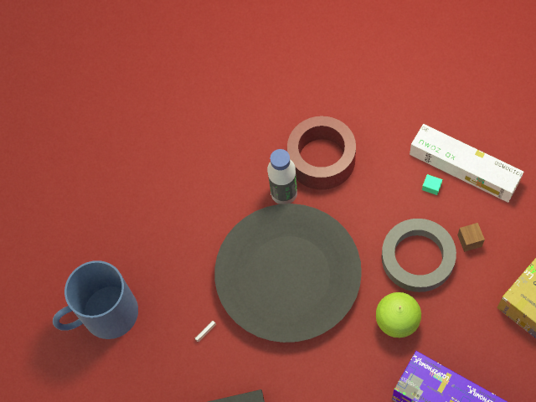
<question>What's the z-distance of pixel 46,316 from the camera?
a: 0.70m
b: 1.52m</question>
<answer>b: 1.52m</answer>
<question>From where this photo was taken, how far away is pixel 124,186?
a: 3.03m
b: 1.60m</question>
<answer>b: 1.60m</answer>
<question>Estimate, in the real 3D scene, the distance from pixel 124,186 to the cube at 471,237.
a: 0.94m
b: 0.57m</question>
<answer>b: 0.57m</answer>
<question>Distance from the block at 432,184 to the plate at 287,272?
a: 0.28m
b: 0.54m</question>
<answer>a: 0.28m</answer>
